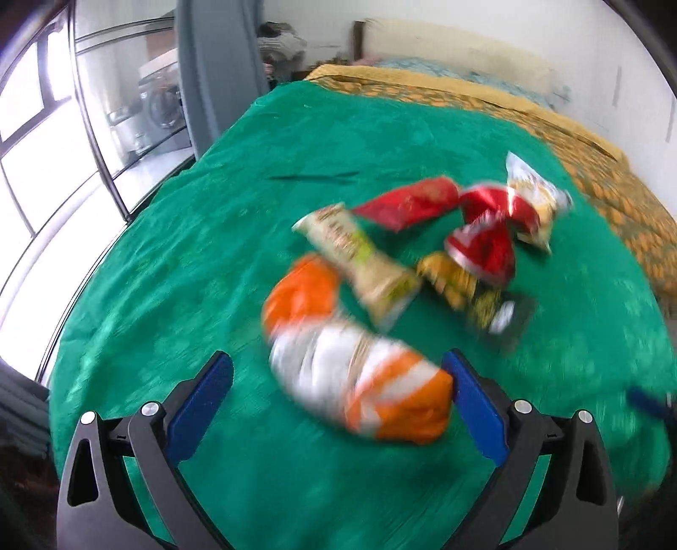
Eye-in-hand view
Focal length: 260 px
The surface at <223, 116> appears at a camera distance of 124.3 centimetres.
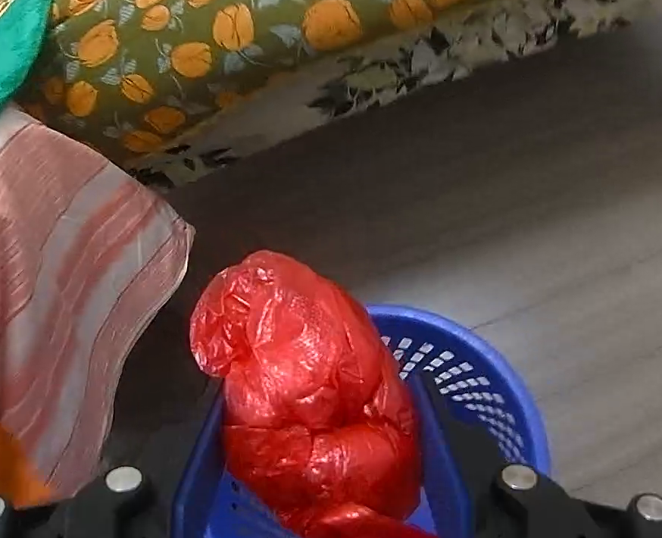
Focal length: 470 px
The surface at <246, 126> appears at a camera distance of 56.3 centimetres.
